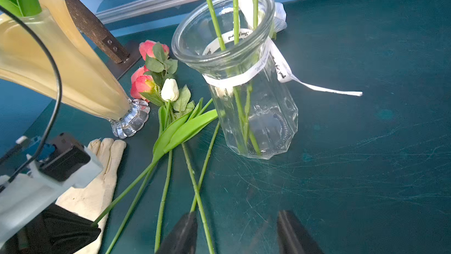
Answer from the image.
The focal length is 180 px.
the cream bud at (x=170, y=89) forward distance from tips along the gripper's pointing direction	301 millimeters
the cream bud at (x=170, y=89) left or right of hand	Left
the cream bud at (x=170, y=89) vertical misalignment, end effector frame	27 millimeters down
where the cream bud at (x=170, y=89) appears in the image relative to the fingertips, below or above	Above
